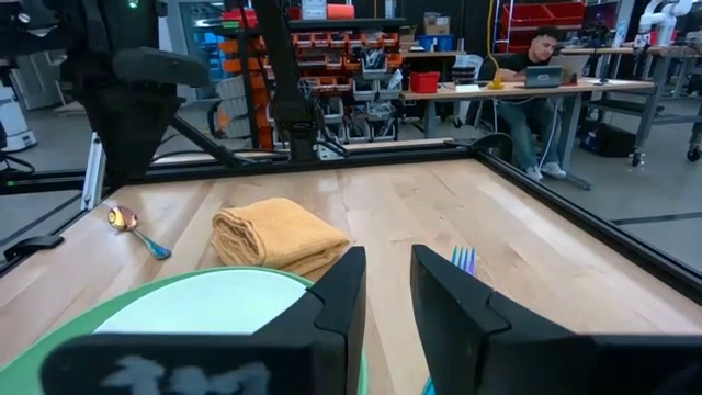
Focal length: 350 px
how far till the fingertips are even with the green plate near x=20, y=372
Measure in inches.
Around 3.5 inches
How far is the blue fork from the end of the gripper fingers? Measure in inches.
Around 12.3 inches
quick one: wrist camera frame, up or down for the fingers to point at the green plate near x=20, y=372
Down
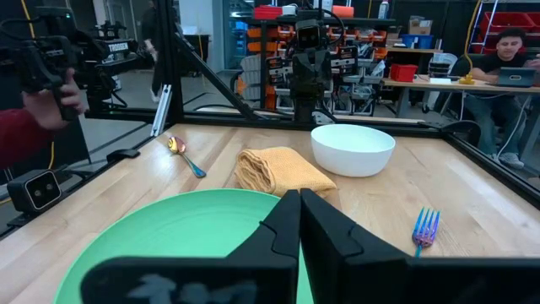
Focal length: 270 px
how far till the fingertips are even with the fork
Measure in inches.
Around 7.6 inches
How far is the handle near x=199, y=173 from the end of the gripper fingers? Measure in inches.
Around 16.1 inches
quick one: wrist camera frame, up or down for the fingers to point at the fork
Down
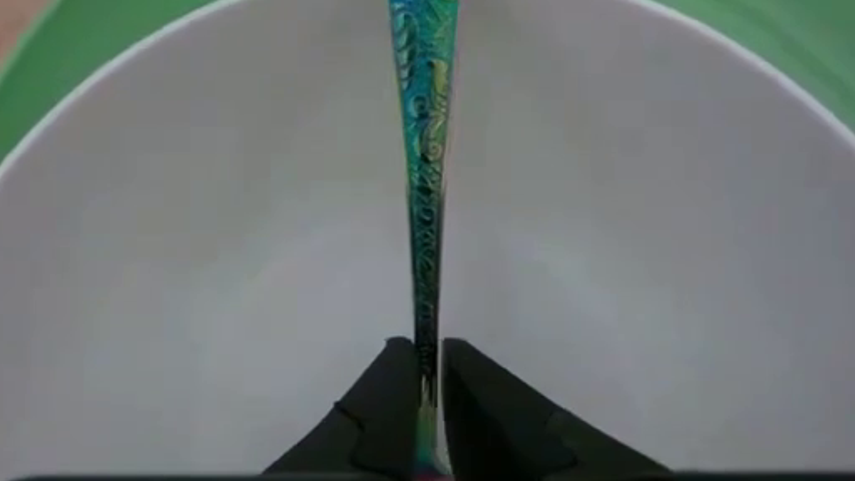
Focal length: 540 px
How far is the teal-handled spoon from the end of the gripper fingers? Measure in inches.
Around 2.4 inches
